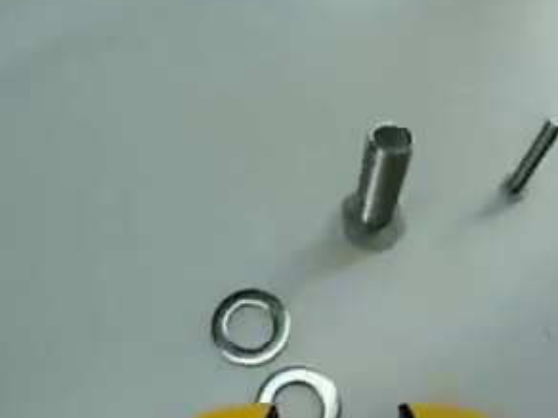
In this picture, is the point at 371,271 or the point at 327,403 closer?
the point at 327,403

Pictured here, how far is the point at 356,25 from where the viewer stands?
1.009ft

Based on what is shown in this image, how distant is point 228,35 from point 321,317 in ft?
0.78

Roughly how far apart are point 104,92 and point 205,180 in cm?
13.0

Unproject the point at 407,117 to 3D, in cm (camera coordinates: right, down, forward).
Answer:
(8.1, -6.0, 24.7)

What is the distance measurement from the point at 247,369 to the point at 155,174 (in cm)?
12.6

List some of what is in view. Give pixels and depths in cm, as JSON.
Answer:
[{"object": "loose bolt", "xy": [532, 157], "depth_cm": 18.2}, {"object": "white tabletop", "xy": [113, 107], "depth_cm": 27.1}, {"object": "threaded stud", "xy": [381, 184], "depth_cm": 16.5}]

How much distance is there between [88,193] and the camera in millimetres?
231

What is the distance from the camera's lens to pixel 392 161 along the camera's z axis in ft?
0.50

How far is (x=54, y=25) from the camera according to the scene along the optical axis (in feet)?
1.18

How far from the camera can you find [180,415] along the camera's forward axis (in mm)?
162

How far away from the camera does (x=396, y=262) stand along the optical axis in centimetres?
19.4

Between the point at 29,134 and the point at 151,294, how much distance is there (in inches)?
7.11

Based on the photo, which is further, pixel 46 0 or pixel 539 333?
pixel 46 0

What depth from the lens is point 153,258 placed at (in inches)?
8.08

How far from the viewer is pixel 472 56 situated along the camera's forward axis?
11.18 inches

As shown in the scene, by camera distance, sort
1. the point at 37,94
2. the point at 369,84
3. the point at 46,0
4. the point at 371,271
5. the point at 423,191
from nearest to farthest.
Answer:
the point at 371,271 → the point at 423,191 → the point at 369,84 → the point at 37,94 → the point at 46,0

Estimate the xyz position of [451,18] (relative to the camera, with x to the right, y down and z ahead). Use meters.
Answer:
(0.152, -0.178, 0.317)
